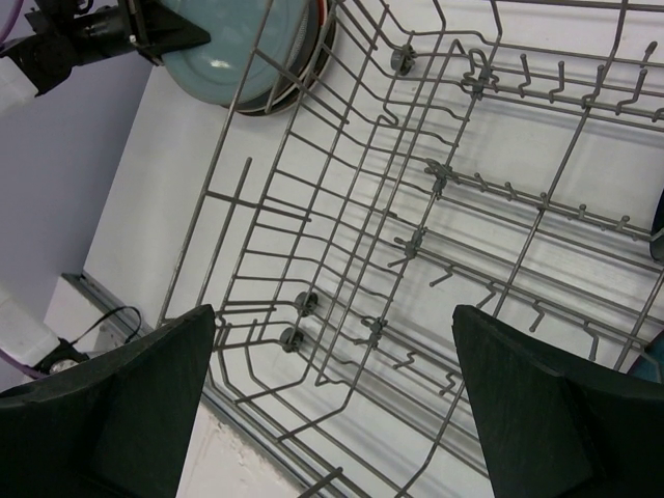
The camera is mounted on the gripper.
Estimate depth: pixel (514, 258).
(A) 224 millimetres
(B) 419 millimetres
B
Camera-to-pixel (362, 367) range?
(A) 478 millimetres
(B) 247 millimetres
A
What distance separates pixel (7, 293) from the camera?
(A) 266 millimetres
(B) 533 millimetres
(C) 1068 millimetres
B
